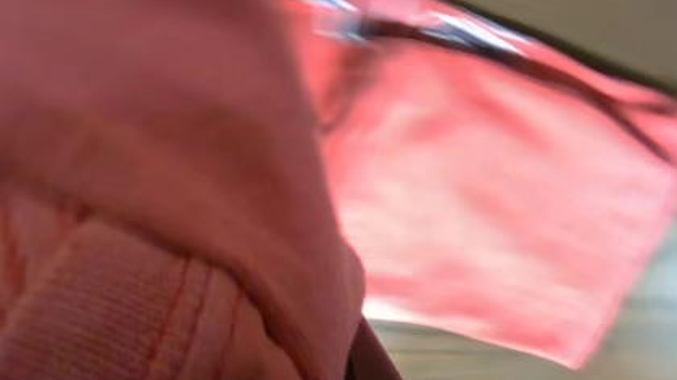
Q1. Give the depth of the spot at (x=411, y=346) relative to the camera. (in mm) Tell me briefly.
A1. Maybe 328 millimeters.

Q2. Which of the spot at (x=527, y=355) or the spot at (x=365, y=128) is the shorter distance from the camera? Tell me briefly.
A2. Pretty sure it's the spot at (x=365, y=128).

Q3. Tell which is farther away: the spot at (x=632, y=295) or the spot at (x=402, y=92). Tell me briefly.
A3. The spot at (x=632, y=295) is further away.

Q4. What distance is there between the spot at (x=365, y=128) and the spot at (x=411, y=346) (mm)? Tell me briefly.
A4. ~155 millimeters

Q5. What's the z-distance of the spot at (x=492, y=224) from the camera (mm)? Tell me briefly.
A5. 273 millimeters or so.

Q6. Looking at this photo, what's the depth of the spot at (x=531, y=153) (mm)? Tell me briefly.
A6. Estimated at 263 millimeters.

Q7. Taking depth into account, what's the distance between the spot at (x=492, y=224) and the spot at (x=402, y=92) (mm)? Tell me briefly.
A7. That's roughly 86 millimeters.

